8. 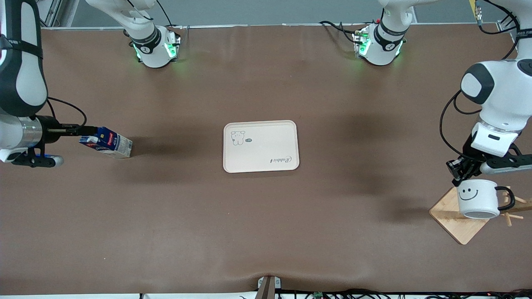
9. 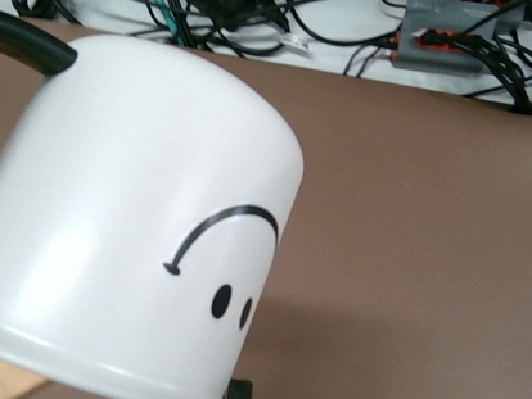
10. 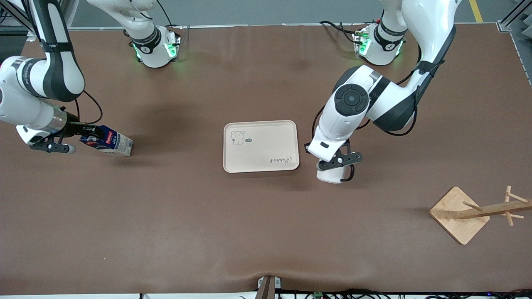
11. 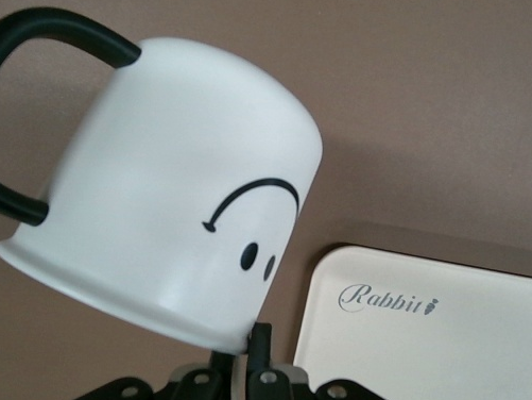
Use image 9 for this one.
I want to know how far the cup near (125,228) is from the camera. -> Approximately 4.2 inches.
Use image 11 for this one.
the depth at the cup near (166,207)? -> Approximately 4.4 inches.
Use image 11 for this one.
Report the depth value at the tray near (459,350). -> Approximately 14.4 inches.
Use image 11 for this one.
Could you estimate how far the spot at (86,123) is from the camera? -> Approximately 4.8 inches.
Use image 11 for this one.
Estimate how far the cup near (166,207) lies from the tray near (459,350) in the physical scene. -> Approximately 13.8 inches.
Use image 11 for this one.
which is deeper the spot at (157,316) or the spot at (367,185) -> The spot at (367,185).
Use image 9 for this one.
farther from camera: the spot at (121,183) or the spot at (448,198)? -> The spot at (448,198).
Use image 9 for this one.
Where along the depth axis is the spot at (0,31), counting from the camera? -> Approximately 4.2 inches.
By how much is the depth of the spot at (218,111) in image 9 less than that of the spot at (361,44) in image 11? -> 8.2 inches.
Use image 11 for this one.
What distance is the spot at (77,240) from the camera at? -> Approximately 4.3 inches.
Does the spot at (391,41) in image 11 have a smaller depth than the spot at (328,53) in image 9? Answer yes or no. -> Yes.
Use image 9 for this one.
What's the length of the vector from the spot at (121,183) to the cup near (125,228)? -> Approximately 0.4 inches.
